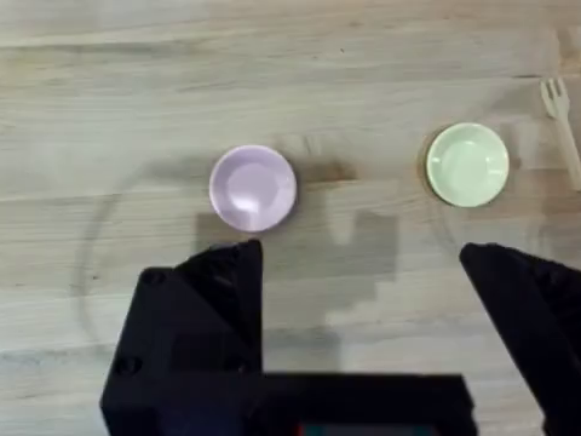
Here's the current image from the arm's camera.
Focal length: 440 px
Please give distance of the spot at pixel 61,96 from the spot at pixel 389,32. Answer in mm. 309 millimeters
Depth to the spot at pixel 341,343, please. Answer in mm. 426 millimeters
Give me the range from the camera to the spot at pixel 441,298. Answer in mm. 438 millimeters
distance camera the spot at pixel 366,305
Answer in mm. 428 millimeters
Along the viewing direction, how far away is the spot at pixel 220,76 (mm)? 405 millimeters
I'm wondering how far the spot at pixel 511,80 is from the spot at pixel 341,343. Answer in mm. 302 millimeters
